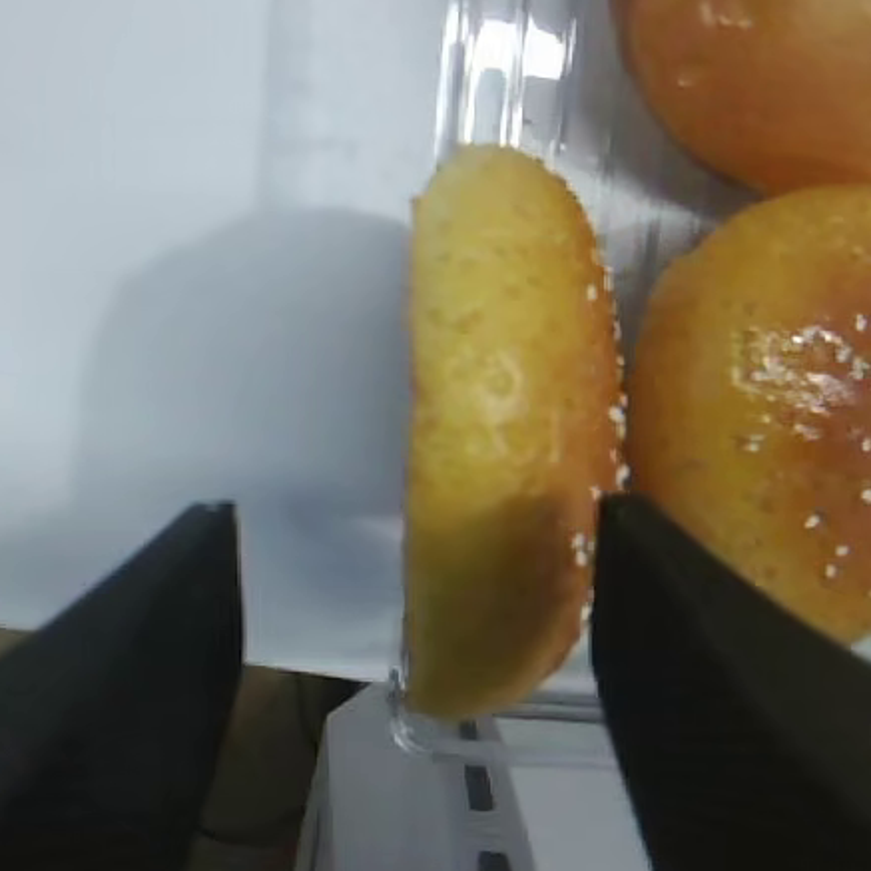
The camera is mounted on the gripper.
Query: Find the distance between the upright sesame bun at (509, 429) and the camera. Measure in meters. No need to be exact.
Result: 0.13 meters.
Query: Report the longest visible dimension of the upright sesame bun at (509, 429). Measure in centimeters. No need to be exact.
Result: 8 centimeters.
